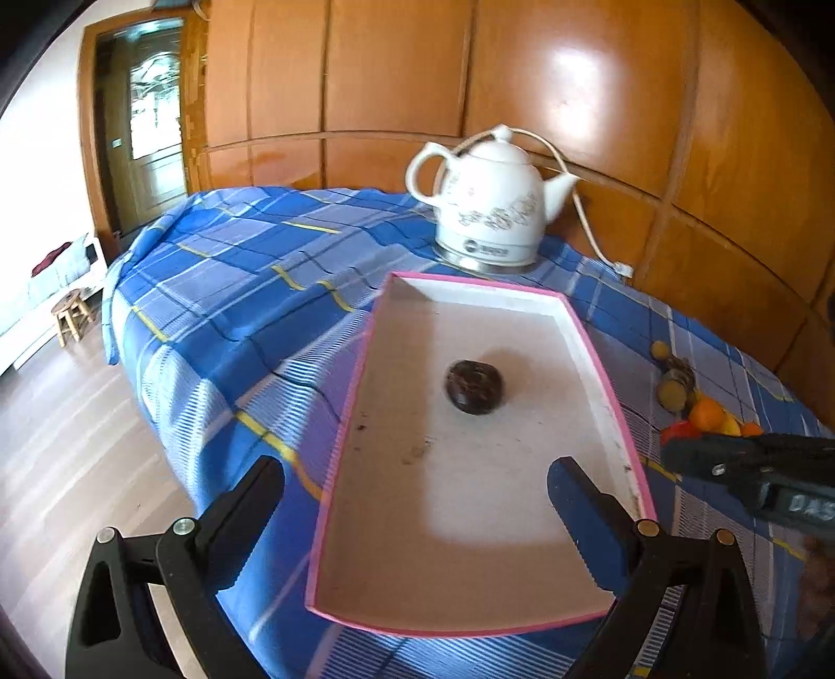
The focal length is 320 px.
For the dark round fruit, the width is 41 mm.
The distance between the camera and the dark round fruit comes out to 211 mm.
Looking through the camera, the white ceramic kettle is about 344 mm away.
